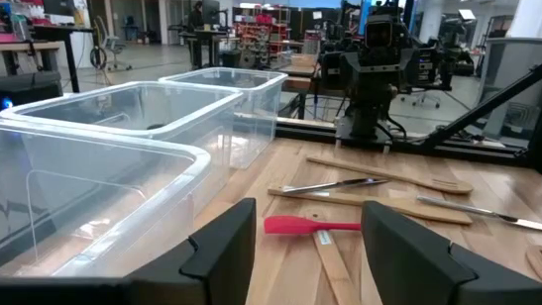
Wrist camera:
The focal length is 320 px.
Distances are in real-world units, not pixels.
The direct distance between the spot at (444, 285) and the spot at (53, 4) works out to 3640 mm.
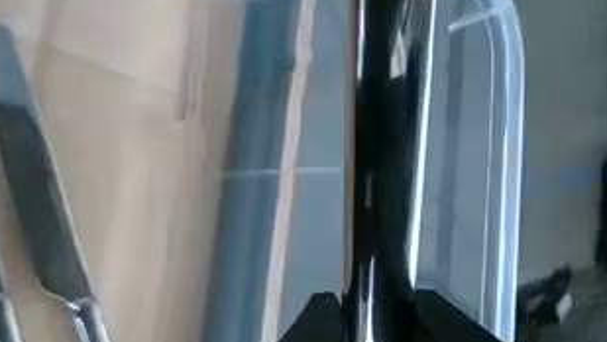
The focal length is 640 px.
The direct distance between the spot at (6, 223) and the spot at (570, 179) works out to 2557 mm.
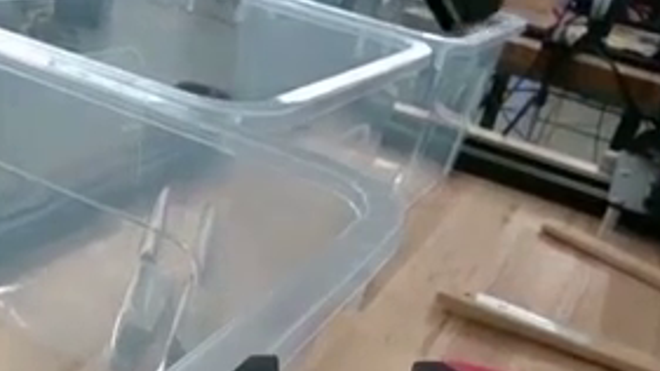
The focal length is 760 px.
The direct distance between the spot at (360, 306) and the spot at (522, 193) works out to 300 mm.
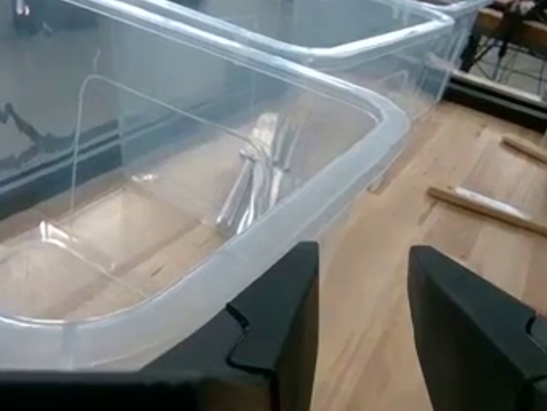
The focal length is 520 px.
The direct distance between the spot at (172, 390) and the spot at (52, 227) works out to 346 mm.
